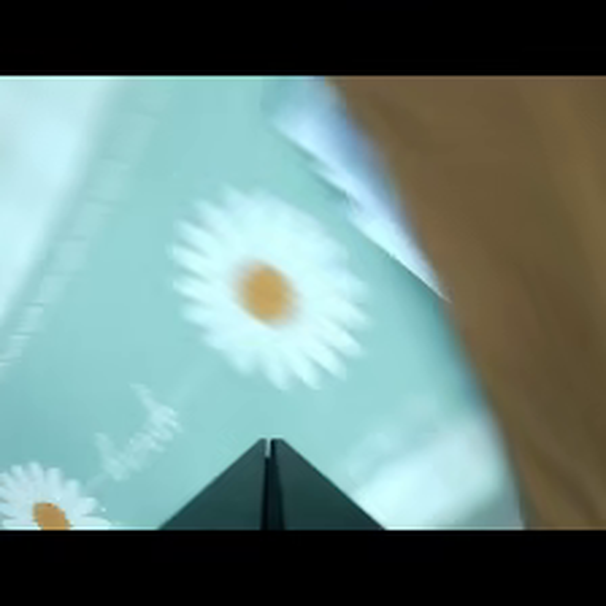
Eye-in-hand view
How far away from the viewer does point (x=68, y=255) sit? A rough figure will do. 46 centimeters
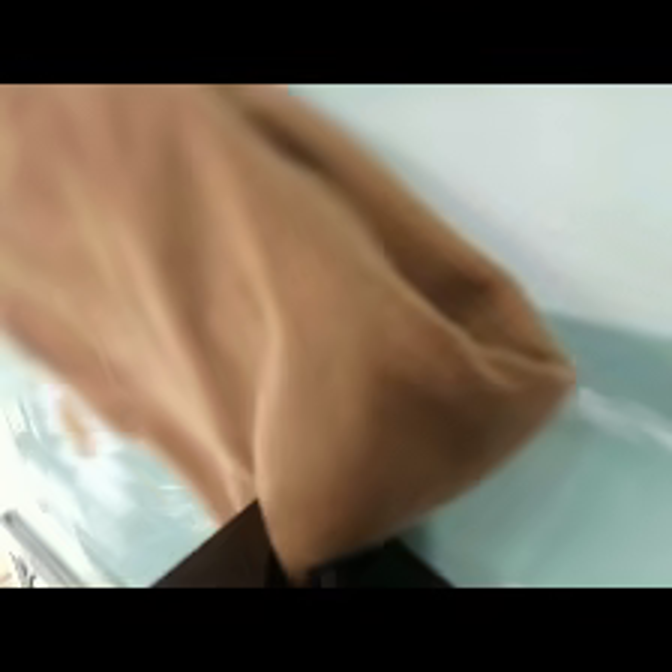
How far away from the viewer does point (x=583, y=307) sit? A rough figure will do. 15 centimeters
